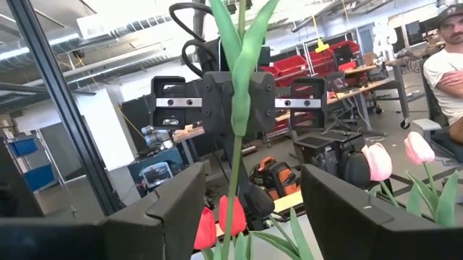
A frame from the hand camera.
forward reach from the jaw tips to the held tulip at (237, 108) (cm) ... 6.1
